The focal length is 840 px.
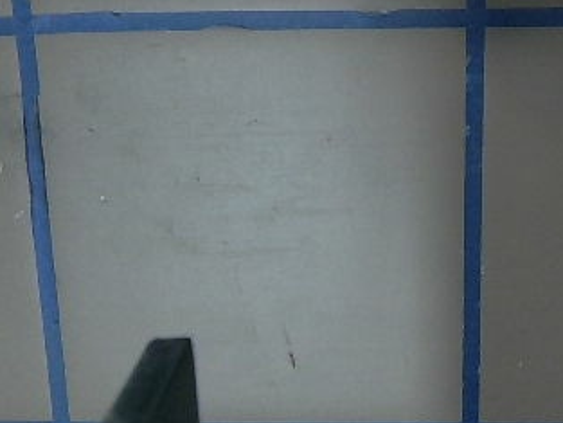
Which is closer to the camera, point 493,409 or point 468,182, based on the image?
point 468,182

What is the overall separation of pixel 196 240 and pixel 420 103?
14.5 centimetres

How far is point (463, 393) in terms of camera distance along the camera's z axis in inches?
19.00

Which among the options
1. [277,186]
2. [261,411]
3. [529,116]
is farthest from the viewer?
[261,411]

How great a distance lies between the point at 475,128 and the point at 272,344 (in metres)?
0.169

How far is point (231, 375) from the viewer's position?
0.501m

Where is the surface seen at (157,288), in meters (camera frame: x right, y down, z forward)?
(-0.069, 0.043, 0.491)

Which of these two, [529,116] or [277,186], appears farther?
[277,186]

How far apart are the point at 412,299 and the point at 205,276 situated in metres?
0.116

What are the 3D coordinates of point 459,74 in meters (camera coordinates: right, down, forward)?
(0.093, -0.071, 0.430)

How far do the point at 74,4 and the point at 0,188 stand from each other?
11.1 centimetres

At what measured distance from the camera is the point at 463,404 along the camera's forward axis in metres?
0.485

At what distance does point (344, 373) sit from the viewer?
0.490 meters

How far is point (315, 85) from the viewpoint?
444mm

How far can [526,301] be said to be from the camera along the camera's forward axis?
1.513 ft

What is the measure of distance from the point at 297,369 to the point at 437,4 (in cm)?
22.1

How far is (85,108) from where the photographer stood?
1.530 ft

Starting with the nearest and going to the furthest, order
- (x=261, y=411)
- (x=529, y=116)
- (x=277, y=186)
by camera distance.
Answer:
1. (x=529, y=116)
2. (x=277, y=186)
3. (x=261, y=411)

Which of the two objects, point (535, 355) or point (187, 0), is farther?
point (535, 355)

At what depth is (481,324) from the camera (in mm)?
469

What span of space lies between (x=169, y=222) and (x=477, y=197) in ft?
0.557

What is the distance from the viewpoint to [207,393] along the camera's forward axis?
506 millimetres

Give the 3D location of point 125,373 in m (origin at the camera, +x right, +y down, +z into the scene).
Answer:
(-0.089, 0.092, 0.510)
